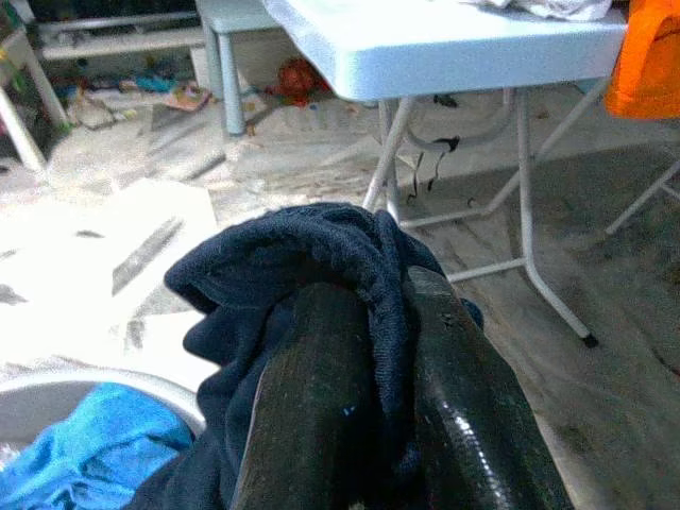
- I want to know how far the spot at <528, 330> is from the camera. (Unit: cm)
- 103.3 centimetres
